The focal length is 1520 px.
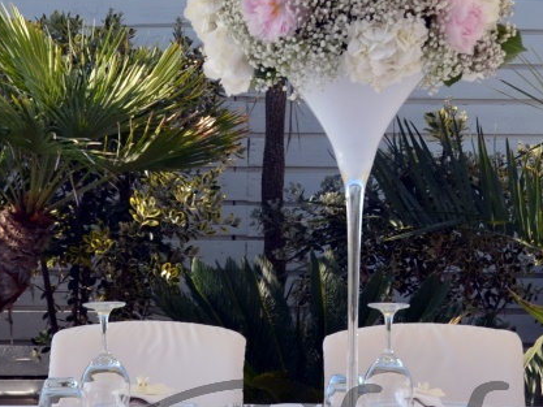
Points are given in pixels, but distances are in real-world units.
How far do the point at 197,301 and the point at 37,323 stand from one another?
152 centimetres

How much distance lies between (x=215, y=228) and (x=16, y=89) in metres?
1.63

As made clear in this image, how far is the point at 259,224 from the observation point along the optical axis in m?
6.40

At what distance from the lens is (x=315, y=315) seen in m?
5.15

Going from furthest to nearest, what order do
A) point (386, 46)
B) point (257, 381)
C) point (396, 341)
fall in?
1. point (257, 381)
2. point (396, 341)
3. point (386, 46)

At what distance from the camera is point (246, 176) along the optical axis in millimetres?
6580

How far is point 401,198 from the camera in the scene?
5474 millimetres

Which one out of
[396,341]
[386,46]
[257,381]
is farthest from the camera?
[257,381]

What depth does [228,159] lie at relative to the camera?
19.2 feet

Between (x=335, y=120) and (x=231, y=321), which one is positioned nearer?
(x=335, y=120)

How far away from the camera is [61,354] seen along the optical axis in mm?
3508

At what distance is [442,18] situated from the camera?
85.7 inches

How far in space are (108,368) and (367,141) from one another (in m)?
0.63

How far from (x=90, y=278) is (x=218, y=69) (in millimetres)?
3670

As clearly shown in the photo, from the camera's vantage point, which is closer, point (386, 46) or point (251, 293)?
point (386, 46)

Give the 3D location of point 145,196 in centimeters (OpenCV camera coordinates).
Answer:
(-47, -2, 572)

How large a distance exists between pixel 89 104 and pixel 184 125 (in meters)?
0.46

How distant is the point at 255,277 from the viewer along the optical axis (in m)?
5.25

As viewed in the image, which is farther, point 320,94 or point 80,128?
point 80,128

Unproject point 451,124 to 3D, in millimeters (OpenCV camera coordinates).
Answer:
(711, -314, 6022)

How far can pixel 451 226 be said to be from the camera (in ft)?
17.8

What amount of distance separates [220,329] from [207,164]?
5.99 ft

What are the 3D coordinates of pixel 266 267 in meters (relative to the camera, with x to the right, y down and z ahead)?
(-0.02, 0.22, 5.34)
